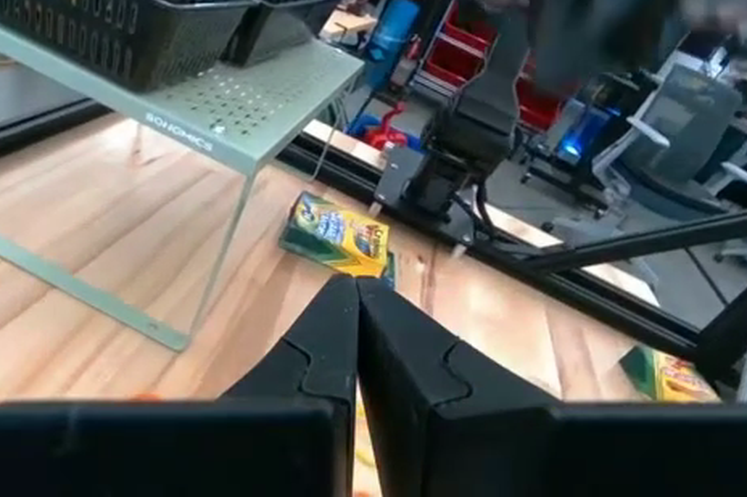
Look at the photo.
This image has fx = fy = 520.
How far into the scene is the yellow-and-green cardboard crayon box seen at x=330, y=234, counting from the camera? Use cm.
approx. 49.0cm
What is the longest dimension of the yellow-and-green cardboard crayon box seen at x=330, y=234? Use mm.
approx. 100mm
